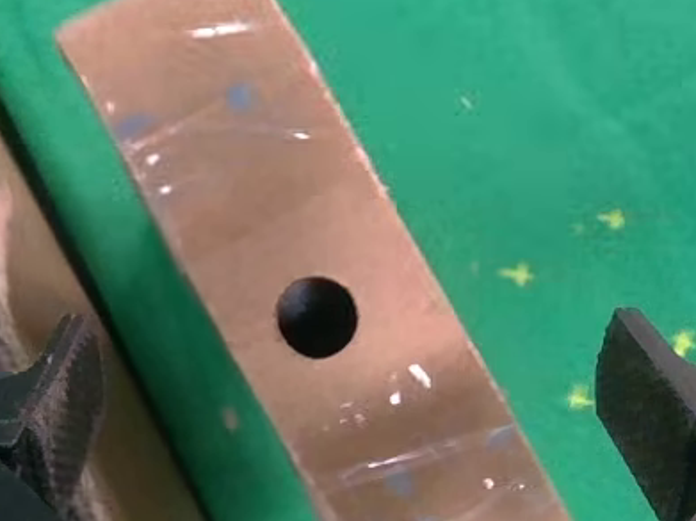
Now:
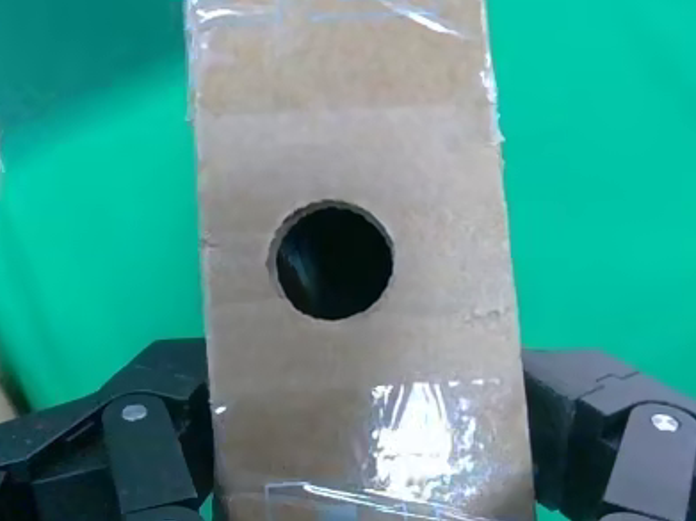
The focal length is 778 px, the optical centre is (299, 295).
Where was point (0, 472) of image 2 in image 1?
on the gripper
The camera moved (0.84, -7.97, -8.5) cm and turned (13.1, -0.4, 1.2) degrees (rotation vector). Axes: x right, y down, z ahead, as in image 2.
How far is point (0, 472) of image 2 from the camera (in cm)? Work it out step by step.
Same point in image 1: it moves with the camera, so can't triangulate
Depth ~ 10.8 cm
